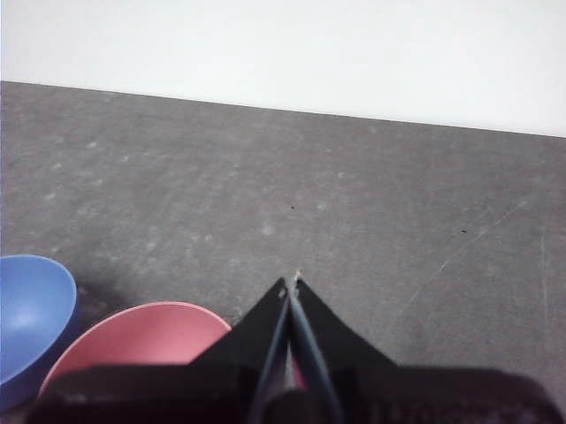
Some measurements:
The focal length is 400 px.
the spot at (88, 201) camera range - 56.4 centimeters.
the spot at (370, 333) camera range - 40.5 centimeters.
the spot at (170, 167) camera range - 63.2 centimeters.
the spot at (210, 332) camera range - 34.4 centimeters.
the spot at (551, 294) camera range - 44.1 centimeters.
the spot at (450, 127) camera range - 73.3 centimeters.
